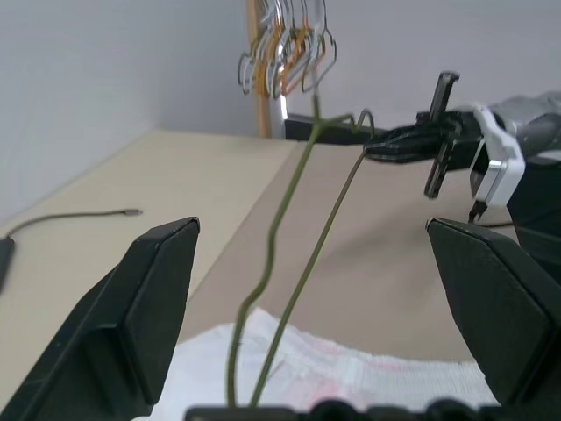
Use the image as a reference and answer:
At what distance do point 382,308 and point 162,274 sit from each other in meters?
0.347

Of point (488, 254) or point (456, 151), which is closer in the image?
point (488, 254)

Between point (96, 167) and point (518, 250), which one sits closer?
point (518, 250)

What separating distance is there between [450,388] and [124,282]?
0.320m

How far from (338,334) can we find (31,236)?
1.645 ft

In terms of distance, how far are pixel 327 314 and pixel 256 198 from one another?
10.48 inches

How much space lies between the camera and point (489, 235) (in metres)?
0.081

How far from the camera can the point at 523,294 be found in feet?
0.214

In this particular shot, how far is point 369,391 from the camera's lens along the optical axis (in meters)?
0.296

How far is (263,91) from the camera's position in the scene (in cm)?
69.9

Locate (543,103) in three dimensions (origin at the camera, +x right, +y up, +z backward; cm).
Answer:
(25.1, 10.2, -32.4)

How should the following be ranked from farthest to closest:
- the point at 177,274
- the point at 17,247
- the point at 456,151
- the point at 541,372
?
1. the point at 17,247
2. the point at 456,151
3. the point at 177,274
4. the point at 541,372

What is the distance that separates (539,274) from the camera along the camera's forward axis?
68 mm

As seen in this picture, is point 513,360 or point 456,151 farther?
point 456,151

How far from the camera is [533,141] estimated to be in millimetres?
313

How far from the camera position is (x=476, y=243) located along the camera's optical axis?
0.081 m

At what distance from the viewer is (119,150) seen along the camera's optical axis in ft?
2.686

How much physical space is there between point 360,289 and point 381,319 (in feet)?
0.150

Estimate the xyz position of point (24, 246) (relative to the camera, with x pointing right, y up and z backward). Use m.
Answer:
(-0.396, -0.055, -0.524)

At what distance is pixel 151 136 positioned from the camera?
2.881ft

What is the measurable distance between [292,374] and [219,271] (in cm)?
17.6

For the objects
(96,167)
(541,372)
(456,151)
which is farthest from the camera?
(96,167)

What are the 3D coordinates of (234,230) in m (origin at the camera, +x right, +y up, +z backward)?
(-0.069, -0.030, -0.520)
